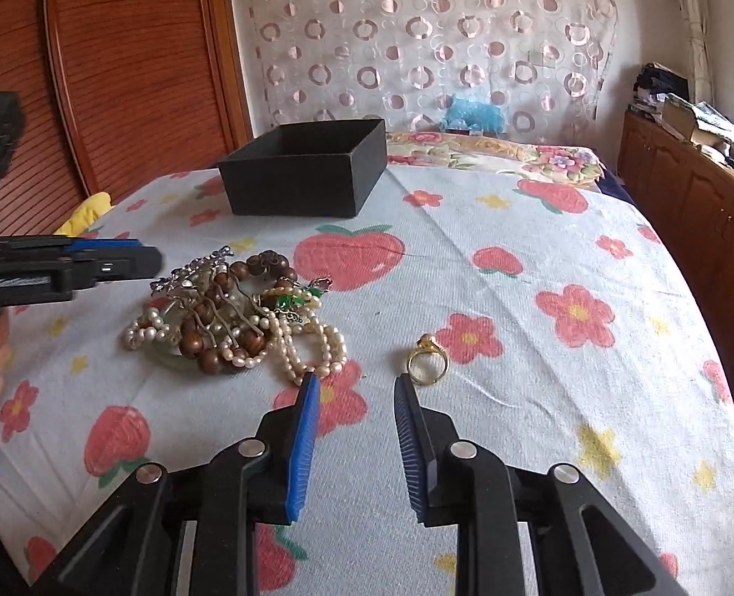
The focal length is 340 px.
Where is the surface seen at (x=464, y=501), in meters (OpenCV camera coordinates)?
(0.022, 0.044, 0.063)

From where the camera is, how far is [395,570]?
0.094 metres

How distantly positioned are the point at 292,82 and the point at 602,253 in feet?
7.472

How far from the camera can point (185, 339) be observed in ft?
0.518

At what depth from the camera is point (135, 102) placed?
76.7 centimetres

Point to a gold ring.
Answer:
[427,363]

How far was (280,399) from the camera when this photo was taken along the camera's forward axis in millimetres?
154

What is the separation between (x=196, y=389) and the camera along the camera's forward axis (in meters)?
0.160

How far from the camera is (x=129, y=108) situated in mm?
753

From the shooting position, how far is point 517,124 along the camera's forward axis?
1.714 metres

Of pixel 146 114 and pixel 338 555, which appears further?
pixel 146 114

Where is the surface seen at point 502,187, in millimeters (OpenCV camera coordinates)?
(136, -111, 311)

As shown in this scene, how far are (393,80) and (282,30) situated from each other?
81.8cm

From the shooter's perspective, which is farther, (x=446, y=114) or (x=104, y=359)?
(x=446, y=114)

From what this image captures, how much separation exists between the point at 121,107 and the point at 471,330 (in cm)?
114.5

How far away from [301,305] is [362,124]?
9.43 inches

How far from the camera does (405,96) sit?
182.1cm

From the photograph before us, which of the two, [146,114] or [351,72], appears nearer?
[146,114]
